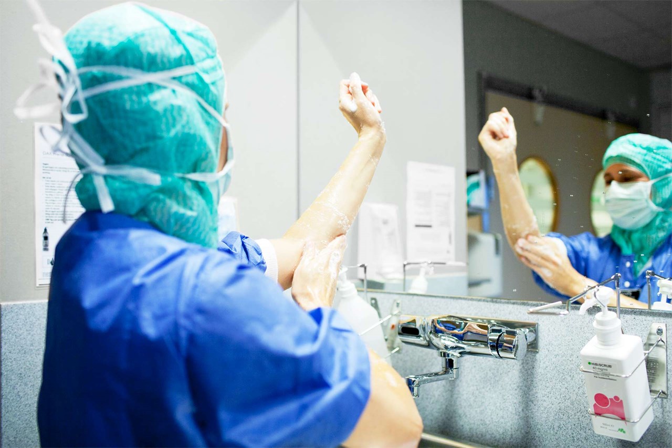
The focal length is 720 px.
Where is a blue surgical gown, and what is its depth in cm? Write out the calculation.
Position in the image: (188, 346)
Edges: (48, 311), (368, 392)
Apparent size = √((368 − 48)² + (392 − 311)²) = 330 px
Physical size ≈ 37.8 cm
Distance from the camera = focal length × physical size / apparent size = 720 × 37.8 / 330 = 82.5 cm
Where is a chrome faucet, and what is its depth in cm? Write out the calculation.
Position in the image: (464, 342)
Edges: (402, 342), (537, 333)
Apparent size = √((537 − 402)² + (342 − 333)²) = 135 px
Physical size ≈ 22.9 cm
Distance from the camera = focal length × physical size / apparent size = 720 × 22.9 / 135 = 122.1 cm
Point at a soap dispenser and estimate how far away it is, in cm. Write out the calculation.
Position in the image: (616, 375)
Edges: (598, 289), (628, 439)
Apparent size = √((628 − 598)² + (439 − 289)²) = 153 px
Physical size ≈ 22.2 cm
Distance from the camera = focal length × physical size / apparent size = 720 × 22.2 / 153 = 104.5 cm
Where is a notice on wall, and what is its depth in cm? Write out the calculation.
Position in the image: (52, 202)
Edges: (46, 284), (55, 126)
Apparent size = √((55 − 46)² + (284 − 126)²) = 158 px
Physical size ≈ 28.2 cm
Distance from the camera = focal length × physical size / apparent size = 720 × 28.2 / 158 = 128.5 cm
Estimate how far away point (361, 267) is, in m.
1.593
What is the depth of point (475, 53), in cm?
139.2
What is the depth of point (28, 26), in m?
1.271
